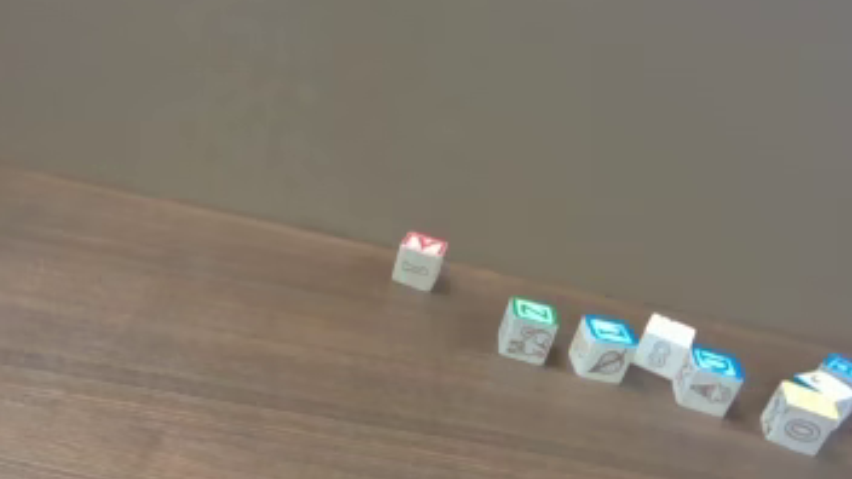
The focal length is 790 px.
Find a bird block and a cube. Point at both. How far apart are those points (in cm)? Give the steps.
Bird block: pixel (524, 339), depth ≈ 50.5 cm
Cube: pixel (606, 337), depth ≈ 50.1 cm
Gap in the image plane ≈ 5.2 cm
Depth gap = 50.5 - 50.1 = 0.4 cm
Straight-line distance = sqrt(gap in the image plane^2 + depth gap^2) = sqrt(5.2^2 + 0.4^2) = 5.2 cm
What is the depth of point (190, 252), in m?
0.55
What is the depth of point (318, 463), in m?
0.38
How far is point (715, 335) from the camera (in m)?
0.61
